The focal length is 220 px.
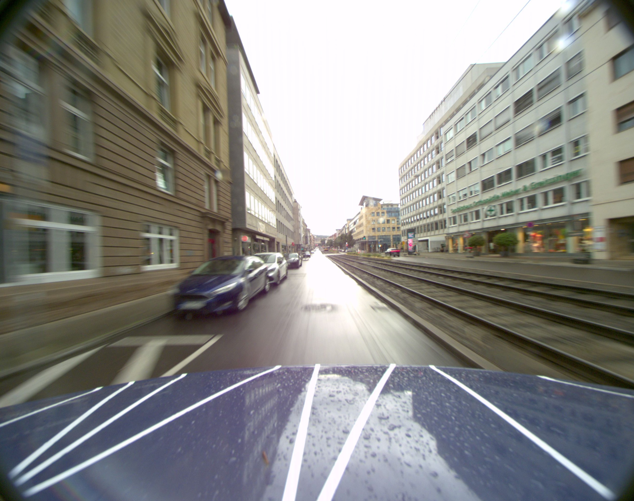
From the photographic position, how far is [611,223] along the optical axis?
14.3 m

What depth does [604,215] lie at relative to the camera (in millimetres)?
14351

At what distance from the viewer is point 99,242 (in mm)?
6254

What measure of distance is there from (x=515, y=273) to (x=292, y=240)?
43.0 metres

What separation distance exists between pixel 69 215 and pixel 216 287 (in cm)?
410

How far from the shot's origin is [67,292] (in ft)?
17.6

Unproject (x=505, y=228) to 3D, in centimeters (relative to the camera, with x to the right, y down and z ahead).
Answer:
(1993, -264, 2368)

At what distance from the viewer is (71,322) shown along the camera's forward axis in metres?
5.34

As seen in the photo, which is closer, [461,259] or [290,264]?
[290,264]

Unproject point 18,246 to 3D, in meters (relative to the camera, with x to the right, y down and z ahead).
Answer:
(-4.48, -0.10, 3.33)

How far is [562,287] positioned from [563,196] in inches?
700

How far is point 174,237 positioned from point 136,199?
2.36m

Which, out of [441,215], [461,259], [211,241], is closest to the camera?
[211,241]

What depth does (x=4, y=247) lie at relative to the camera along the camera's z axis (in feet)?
14.3

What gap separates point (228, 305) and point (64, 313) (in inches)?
149

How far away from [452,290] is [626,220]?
15.3m

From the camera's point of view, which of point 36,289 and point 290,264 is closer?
point 36,289

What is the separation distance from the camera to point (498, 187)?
24.6m

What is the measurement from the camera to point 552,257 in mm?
19068

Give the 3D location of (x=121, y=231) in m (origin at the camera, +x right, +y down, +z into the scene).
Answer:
(-6.12, -0.68, 6.93)

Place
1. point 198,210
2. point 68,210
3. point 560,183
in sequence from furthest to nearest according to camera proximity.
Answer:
point 560,183 → point 198,210 → point 68,210

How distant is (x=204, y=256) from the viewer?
11.7m

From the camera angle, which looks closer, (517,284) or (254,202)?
(517,284)
